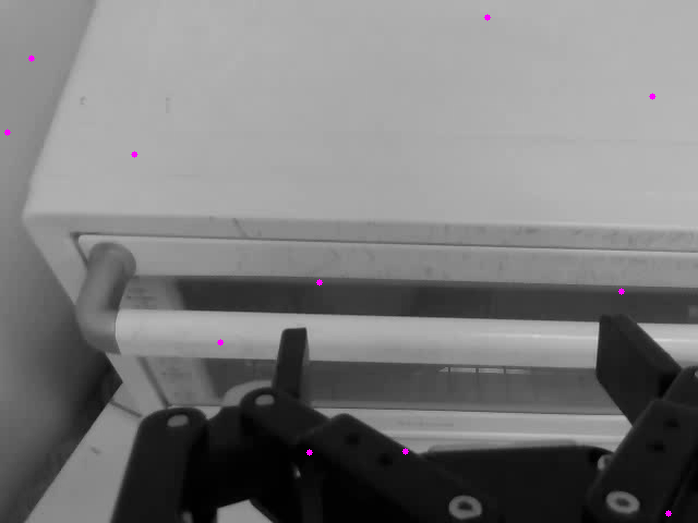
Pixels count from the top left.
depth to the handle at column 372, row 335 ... 29.2 centimetres
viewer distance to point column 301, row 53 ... 36.6 centimetres
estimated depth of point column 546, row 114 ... 34.1 centimetres
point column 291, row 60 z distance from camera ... 36.3 centimetres
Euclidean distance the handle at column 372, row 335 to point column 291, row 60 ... 16.5 centimetres
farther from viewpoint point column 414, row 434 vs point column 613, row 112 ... point column 414, row 434
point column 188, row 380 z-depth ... 37.2 centimetres
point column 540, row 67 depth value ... 36.2 centimetres
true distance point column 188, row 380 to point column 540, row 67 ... 26.1 centimetres
